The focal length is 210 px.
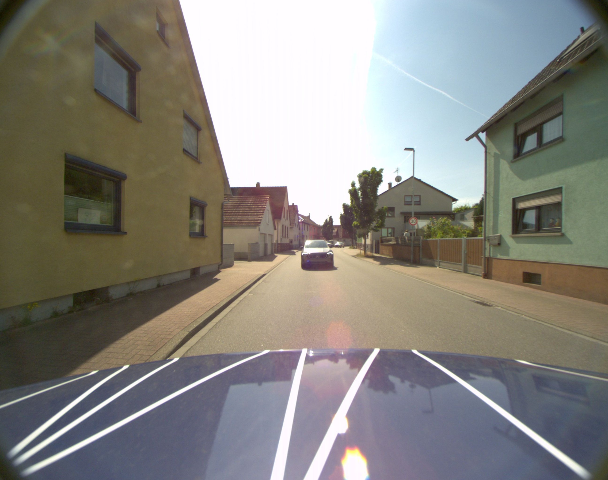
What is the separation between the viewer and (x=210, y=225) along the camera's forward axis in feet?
29.4

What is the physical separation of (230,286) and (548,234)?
1009 cm

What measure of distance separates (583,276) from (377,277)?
19.6ft

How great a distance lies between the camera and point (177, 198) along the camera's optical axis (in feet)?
22.4

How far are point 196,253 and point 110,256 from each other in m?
3.31

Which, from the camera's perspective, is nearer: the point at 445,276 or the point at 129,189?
the point at 129,189

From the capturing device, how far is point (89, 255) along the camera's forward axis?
4.19 meters

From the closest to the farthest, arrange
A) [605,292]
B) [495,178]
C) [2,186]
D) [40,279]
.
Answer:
[2,186] < [40,279] < [605,292] < [495,178]

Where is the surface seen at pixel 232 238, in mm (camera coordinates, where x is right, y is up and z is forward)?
(-6071, 310, 17729)

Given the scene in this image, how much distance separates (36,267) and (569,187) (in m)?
11.8

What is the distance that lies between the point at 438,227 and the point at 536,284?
34.5 feet

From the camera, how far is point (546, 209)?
21.0 feet

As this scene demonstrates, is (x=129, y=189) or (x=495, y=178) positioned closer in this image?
(x=129, y=189)

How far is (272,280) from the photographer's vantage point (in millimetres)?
9171

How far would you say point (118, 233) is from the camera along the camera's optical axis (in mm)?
4803

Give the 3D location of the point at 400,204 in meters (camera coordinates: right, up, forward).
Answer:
(12.56, 5.02, 28.05)

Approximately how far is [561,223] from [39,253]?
12.2 metres

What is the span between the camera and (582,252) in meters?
5.46

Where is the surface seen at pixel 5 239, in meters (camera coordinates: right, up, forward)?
(-4.27, 0.04, 3.03)

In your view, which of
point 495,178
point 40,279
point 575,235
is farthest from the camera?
point 495,178

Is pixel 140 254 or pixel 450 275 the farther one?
pixel 450 275

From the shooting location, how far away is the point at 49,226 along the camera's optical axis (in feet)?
12.2

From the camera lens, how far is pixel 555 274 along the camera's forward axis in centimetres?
605
